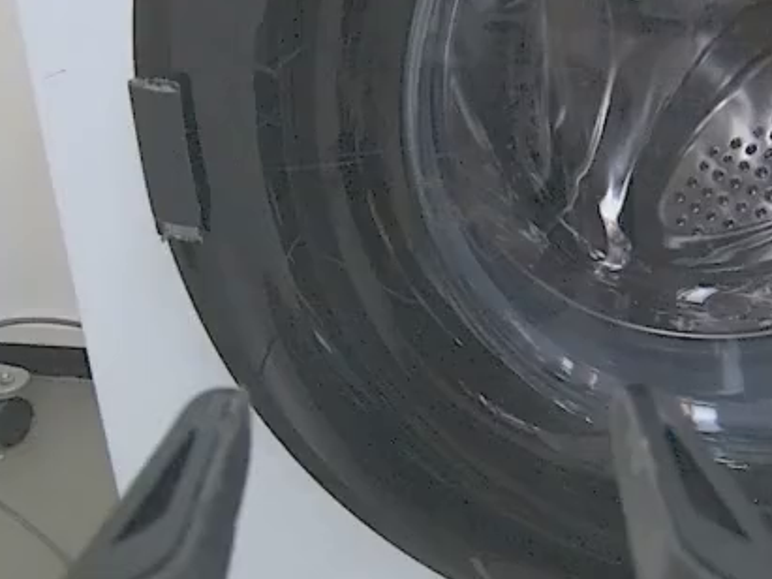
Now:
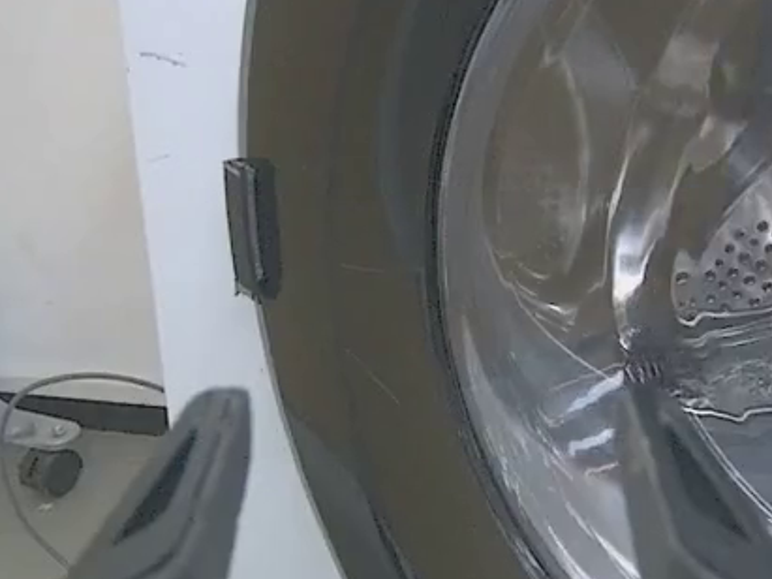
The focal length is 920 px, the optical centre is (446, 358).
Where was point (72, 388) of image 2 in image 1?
[16, 333]
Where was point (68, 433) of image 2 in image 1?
[17, 380]
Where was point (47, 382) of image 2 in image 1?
out of view
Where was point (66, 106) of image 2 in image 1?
out of view
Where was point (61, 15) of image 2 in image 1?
out of view
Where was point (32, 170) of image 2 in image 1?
out of view
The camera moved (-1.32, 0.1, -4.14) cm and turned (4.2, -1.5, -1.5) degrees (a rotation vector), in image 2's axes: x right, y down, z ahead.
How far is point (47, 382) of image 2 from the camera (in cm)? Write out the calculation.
In image 1: out of view, so can't triangulate
Depth by eye ~ 112.8 cm
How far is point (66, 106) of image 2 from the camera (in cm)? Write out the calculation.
In image 1: out of view, so can't triangulate
Depth by eye ~ 97.4 cm
